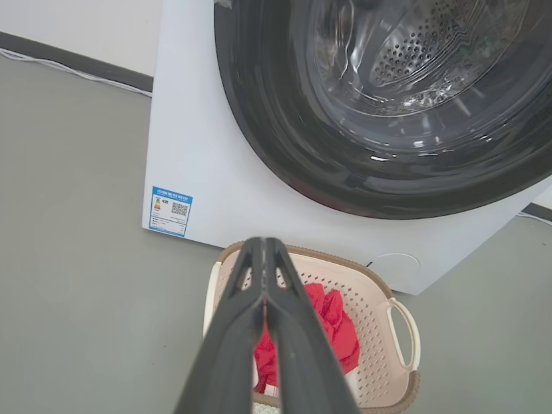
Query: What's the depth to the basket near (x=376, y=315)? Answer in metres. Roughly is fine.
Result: The depth is 0.55 metres.
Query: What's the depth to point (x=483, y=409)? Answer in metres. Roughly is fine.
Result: The depth is 0.61 metres.
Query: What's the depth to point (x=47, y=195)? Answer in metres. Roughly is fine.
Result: The depth is 0.64 metres.
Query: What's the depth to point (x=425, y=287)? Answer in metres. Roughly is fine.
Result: The depth is 0.73 metres.
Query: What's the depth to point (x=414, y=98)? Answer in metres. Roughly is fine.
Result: The depth is 0.46 metres.
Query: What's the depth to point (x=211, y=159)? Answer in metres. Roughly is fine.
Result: The depth is 0.49 metres.
